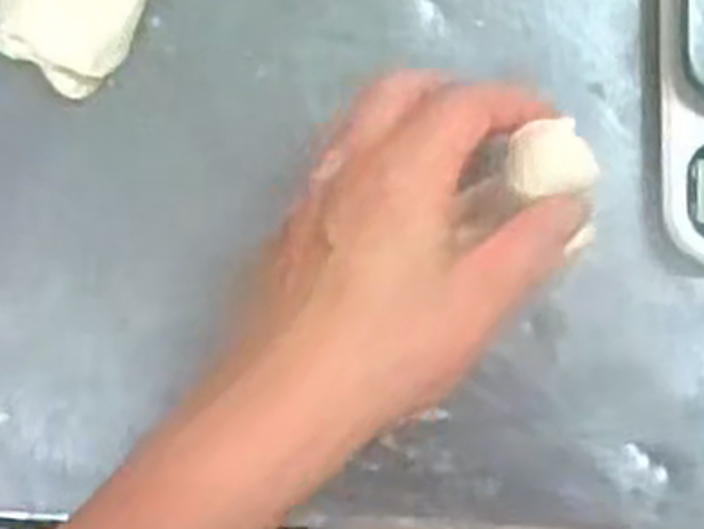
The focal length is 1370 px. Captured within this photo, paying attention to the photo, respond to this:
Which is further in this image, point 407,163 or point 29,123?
point 29,123

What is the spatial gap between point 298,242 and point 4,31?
15.6cm

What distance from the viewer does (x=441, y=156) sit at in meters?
0.396

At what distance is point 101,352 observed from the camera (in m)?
0.518

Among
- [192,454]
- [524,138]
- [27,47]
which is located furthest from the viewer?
[27,47]

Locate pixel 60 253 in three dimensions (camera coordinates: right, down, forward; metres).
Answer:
(-0.109, -0.004, 0.514)

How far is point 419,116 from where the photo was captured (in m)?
0.409

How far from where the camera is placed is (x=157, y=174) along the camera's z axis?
510 millimetres

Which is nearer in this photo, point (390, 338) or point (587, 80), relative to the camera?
point (390, 338)

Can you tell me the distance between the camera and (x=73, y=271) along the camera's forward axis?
0.514 metres

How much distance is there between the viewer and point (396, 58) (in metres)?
0.495

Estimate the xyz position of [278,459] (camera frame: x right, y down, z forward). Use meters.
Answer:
(-0.019, 0.051, 0.362)

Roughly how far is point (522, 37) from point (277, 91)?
0.302 feet

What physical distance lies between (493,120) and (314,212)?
64 millimetres

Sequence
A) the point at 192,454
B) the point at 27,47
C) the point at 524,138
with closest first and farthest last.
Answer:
the point at 192,454
the point at 524,138
the point at 27,47

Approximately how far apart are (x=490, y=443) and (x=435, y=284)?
0.130 meters

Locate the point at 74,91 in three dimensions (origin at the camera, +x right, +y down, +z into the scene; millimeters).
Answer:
(-100, -63, 496)

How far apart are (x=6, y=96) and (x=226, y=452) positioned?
0.209 metres

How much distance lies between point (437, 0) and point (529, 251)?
124 millimetres

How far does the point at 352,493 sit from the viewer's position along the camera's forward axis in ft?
1.666

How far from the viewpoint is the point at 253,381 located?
37.2 centimetres

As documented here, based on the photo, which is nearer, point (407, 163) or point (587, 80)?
point (407, 163)

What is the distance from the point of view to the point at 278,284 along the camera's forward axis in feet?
1.274
